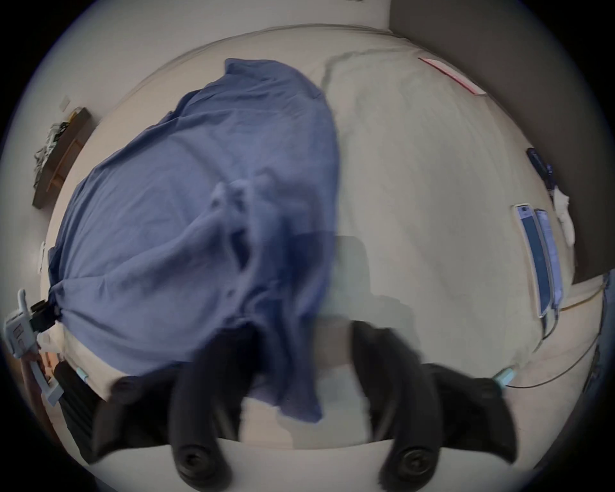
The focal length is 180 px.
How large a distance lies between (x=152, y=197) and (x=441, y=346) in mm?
421

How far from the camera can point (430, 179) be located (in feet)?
0.453

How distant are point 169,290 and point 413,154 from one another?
0.309 metres

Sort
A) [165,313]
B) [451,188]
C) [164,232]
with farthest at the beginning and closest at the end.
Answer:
1. [164,232]
2. [165,313]
3. [451,188]

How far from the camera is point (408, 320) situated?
0.360ft

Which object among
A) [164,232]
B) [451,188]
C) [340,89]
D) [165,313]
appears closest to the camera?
[451,188]

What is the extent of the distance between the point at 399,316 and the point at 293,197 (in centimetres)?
14.9

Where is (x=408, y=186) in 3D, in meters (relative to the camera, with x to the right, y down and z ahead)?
(0.087, -0.052, 0.137)

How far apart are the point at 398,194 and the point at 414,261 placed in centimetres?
5.7

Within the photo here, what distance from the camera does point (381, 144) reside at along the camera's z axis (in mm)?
151

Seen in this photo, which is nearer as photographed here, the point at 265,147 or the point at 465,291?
the point at 465,291

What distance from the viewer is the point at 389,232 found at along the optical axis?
0.416 feet

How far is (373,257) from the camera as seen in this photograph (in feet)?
0.403

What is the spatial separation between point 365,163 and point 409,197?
0.048m

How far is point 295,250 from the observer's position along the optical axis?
0.176m

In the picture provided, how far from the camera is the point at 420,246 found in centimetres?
12.3

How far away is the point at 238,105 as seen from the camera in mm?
252

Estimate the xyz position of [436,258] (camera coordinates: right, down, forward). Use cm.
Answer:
(10.0, 0.9, 11.9)

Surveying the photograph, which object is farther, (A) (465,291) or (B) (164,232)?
(B) (164,232)

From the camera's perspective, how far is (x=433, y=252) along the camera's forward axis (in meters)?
0.121

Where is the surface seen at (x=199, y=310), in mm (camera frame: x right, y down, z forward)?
(-116, 69, 165)

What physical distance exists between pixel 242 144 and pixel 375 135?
0.183m

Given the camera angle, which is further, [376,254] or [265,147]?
[265,147]
